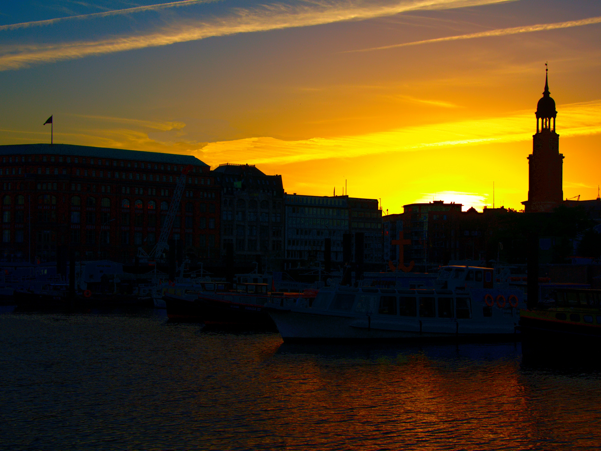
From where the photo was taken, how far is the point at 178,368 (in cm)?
3971

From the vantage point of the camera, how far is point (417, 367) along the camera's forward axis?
40.0 meters

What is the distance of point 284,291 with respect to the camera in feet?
262

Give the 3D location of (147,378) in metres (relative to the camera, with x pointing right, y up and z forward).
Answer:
(-8.40, -8.41, 36.79)

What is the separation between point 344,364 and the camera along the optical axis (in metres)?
40.3

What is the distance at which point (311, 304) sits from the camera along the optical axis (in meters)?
56.9

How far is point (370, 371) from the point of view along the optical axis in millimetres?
38516

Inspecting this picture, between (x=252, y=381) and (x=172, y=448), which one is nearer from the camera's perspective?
(x=172, y=448)

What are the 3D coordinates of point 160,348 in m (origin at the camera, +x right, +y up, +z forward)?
(-10.17, -8.91, 48.34)

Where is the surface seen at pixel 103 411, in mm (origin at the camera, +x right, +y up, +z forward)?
(-8672, -8202, 29445)

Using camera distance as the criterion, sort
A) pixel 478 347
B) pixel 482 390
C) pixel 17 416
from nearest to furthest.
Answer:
pixel 17 416 < pixel 482 390 < pixel 478 347

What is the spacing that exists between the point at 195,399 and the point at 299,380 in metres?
6.43

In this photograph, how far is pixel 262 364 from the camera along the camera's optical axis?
40621mm

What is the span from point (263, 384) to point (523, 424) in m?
13.3

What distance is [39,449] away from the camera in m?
24.1

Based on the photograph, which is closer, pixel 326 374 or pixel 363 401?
pixel 363 401

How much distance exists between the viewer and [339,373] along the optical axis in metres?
37.8

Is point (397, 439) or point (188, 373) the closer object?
point (397, 439)

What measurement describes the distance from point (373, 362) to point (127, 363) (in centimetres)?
1537

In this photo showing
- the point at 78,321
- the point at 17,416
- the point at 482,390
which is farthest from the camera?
the point at 78,321

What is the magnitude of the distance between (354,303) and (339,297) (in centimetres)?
112

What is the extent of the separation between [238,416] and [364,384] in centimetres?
895

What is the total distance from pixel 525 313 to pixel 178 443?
80.3ft
